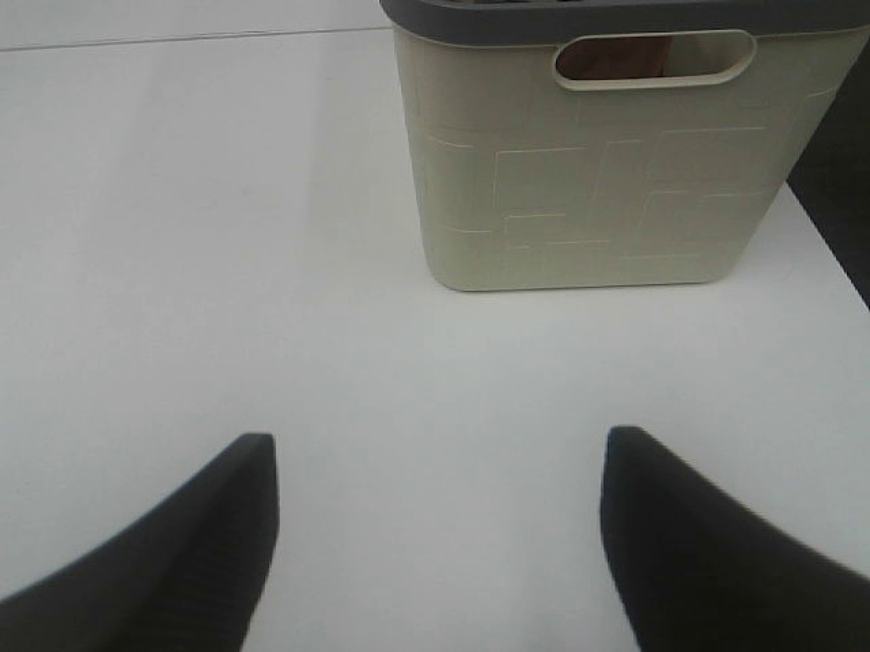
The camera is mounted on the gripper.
Q: How far does the tan basket at (x=613, y=177) sit from the gripper fingertips? (in cm)
A: 29.9
